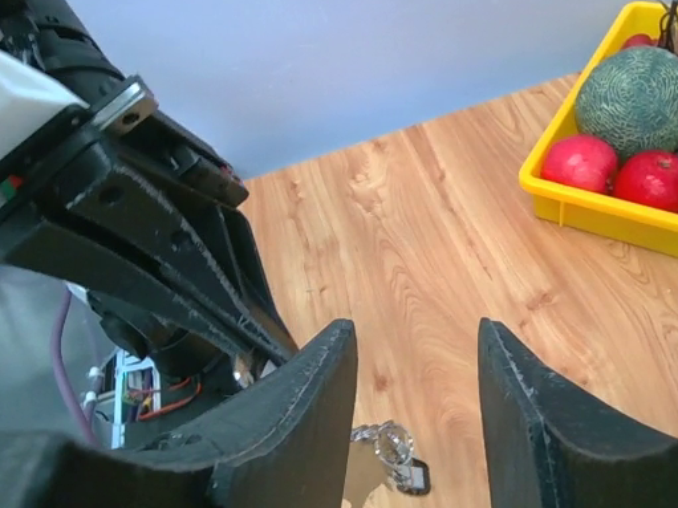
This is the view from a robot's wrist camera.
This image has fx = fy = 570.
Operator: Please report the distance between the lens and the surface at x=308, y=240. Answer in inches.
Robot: 25.7 in
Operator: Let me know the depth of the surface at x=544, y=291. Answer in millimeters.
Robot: 526 mm
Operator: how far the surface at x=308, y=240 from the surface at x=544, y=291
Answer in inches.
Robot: 10.5 in
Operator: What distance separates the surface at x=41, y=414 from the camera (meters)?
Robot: 0.584 m
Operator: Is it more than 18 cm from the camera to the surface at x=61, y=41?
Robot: yes
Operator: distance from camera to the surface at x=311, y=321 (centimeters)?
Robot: 57.7 cm
